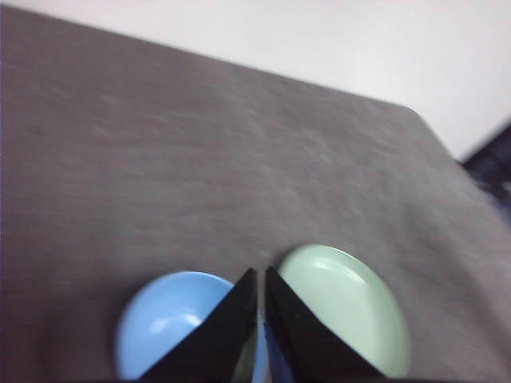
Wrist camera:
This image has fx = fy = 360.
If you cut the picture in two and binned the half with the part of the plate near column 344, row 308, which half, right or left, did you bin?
right
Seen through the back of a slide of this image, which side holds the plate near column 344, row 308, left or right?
left
